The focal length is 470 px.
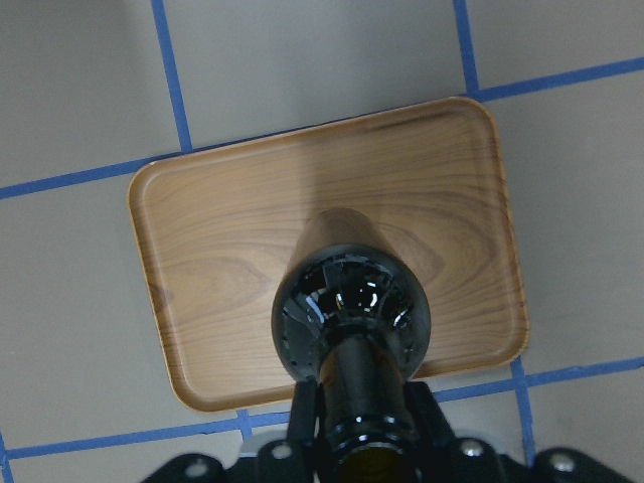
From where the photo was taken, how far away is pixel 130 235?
409 millimetres

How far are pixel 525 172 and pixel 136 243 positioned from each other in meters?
0.333

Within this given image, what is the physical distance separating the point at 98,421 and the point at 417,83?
41.5 centimetres

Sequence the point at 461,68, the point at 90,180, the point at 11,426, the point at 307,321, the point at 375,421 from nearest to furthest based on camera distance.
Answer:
the point at 375,421 < the point at 307,321 < the point at 461,68 < the point at 90,180 < the point at 11,426

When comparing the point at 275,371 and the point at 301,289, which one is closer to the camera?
the point at 301,289

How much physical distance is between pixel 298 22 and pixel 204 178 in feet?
0.493

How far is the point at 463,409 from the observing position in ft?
1.327

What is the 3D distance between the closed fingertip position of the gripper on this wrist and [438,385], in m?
0.267

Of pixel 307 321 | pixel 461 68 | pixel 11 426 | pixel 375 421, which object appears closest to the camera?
pixel 375 421

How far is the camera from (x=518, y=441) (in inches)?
15.91

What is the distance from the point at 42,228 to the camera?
1.361ft

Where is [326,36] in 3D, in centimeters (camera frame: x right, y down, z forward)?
(0.0, -16.7, 38.1)

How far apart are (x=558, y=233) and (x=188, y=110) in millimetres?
326

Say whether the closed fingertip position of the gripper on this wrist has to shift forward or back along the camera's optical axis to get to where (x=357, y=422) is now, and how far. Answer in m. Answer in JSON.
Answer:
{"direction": "back", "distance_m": 0.039}

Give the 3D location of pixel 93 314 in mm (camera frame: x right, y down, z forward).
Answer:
(-211, 67, 420)

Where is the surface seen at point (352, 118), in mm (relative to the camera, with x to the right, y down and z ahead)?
(21, -99, 376)

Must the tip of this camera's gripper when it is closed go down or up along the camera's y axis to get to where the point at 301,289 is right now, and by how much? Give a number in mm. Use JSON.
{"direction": "up", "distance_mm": 38}

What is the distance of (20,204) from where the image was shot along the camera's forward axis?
1.359 feet

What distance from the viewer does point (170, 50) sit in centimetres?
39.1

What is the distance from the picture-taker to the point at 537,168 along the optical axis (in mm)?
380

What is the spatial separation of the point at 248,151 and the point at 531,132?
23.3 centimetres

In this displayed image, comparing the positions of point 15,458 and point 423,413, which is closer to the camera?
point 423,413

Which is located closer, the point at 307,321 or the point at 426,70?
the point at 307,321

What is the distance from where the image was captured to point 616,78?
36.9cm

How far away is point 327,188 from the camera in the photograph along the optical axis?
39.0 cm

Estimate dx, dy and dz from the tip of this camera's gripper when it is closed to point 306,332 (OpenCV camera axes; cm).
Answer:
(-2.0, -2.0, 3.3)

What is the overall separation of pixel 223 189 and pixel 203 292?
0.301ft
